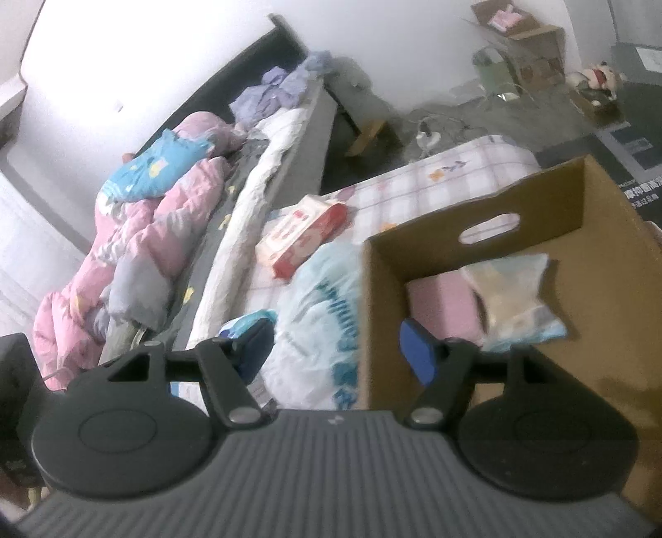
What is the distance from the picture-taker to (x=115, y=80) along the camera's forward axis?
5.775 feet

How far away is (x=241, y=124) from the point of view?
1.590 meters

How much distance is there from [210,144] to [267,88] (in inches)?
25.27

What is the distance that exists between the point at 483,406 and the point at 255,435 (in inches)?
1.88

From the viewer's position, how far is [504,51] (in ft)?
3.959

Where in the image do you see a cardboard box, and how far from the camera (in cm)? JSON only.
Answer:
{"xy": [381, 290], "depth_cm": 34.8}

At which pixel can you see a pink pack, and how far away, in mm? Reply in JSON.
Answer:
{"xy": [447, 306], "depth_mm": 351}

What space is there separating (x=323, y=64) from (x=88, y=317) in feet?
5.877

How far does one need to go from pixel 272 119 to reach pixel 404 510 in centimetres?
162.0

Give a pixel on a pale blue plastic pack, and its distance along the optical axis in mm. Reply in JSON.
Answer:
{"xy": [323, 315], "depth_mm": 347}

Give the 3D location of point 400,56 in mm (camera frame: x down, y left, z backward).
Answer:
(-1199, -383, -1590)

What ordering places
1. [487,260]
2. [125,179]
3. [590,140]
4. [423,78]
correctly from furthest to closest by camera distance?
1. [423,78]
2. [125,179]
3. [590,140]
4. [487,260]

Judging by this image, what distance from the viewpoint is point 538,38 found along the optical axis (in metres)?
0.979

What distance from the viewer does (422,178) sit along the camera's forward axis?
1.926ft

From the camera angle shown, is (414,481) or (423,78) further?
(423,78)

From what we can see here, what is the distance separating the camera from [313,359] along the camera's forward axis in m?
0.317

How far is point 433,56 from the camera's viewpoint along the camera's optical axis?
1555 millimetres

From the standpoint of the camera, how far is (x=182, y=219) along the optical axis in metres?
0.964

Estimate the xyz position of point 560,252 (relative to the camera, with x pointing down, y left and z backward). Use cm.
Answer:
(0.0, -28.6, -32.2)
